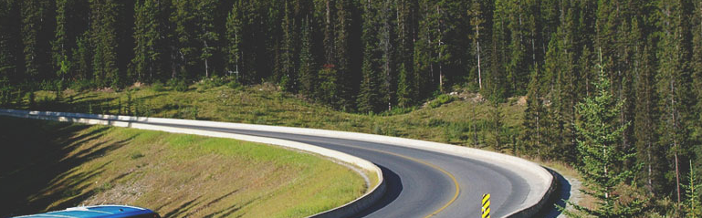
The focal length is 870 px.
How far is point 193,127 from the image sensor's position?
217 feet

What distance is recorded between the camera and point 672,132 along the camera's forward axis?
83.8m

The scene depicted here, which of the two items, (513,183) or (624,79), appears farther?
(624,79)

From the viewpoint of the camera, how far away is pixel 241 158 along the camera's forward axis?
182 feet

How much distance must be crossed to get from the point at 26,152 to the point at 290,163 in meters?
29.6

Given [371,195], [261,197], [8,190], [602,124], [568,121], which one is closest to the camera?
[602,124]

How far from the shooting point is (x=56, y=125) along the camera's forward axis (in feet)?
241

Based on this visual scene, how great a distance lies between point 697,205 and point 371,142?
41.7 metres

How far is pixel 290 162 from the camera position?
51.8 meters

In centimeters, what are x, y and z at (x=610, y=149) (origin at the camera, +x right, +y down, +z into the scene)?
(434, 70, 1657)

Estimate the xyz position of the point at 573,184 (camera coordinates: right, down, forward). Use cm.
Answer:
(961, 341, 4239)

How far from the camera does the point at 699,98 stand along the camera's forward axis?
88435 millimetres

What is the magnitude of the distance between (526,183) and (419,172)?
585cm

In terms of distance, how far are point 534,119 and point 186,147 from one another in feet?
109

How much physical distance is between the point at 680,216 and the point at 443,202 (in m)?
10.2

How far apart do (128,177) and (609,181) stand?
46.9 m

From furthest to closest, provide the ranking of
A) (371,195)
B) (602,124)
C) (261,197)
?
1. (261,197)
2. (371,195)
3. (602,124)

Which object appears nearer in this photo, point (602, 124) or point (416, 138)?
point (602, 124)

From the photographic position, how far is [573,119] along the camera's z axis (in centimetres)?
7362

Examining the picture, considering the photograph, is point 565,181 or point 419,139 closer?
point 565,181

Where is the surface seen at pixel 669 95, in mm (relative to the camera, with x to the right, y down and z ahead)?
(28044, -1265, 88077)

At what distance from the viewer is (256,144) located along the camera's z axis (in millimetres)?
57479

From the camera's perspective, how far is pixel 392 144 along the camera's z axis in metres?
60.6
